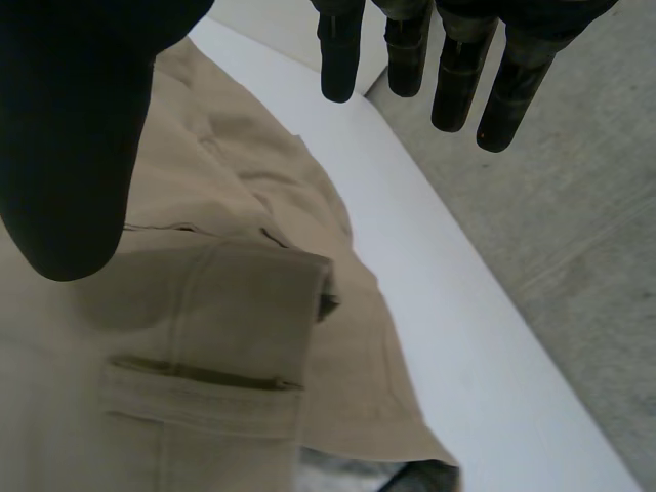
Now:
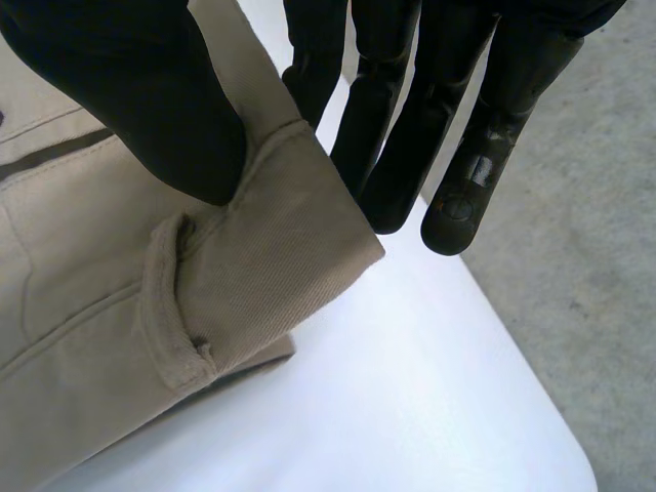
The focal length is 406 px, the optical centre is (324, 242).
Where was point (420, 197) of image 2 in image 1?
[568, 386]
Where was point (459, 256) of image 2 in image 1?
[631, 475]
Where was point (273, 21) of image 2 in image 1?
[405, 192]
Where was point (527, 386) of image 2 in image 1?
out of view
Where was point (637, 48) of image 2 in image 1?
out of view
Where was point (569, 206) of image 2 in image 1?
out of view
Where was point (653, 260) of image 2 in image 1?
out of view
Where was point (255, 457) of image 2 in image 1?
out of view
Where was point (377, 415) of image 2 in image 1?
out of view
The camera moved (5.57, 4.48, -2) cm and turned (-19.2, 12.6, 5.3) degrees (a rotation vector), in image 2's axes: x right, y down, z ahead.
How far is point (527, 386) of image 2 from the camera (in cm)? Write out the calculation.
In image 1: out of view, so can't triangulate
Estimated depth ≈ 58.8 cm
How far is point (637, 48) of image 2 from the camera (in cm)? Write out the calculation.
In image 1: out of view, so can't triangulate
Estimated depth ≈ 48.8 cm
